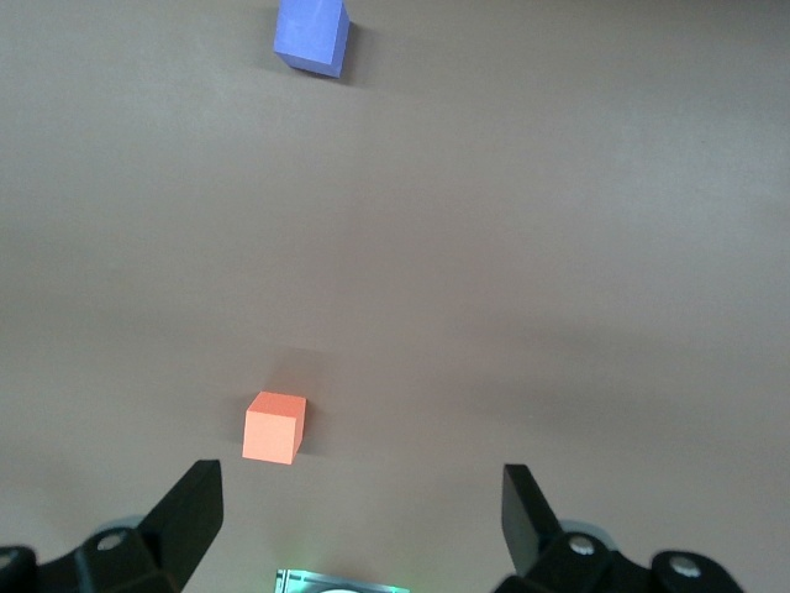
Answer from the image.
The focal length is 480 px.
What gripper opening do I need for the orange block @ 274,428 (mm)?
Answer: 69 millimetres
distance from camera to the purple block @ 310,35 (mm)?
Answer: 469 millimetres
